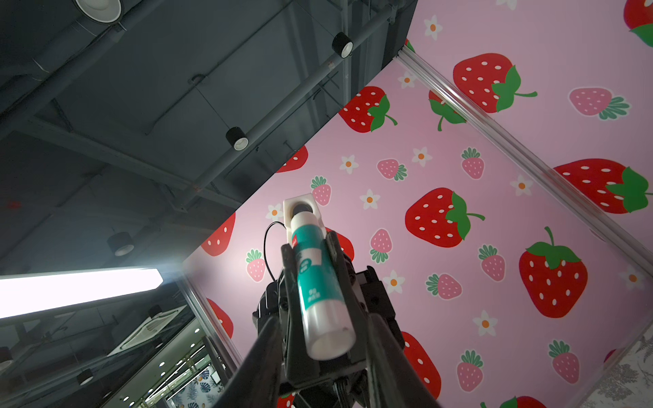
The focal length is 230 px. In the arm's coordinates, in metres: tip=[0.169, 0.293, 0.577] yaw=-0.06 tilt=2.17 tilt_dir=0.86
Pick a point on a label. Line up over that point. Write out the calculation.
Label: at (318, 285)
Spot straight below the gripper: (324, 330)
Gap right in the image ≈ 0.009 m (as if seen from straight overhead; perspective puts the point's pixel left of the landing spot)
Gap up in the image ≈ -0.003 m
Image right, in the arm's axes = (cos(yaw), sin(yaw)) = (cos(-0.06), sin(-0.06)) = (0.998, -0.060)
Image up, in the arm's axes = (-sin(yaw), cos(yaw)) = (0.060, 0.998)
Move = gap right × image right + gap up × image up = 0.009 × (0.998, -0.060) + (-0.003) × (0.060, 0.998) = (0.009, -0.004) m
Goal = tip + move = (0.169, 0.293) + (0.009, -0.004) = (0.178, 0.289) m
Distance to move = √(0.009² + (-0.004)²) = 0.010 m
Lined up already (within 0.02 m)? 0.010 < 0.02, so yes
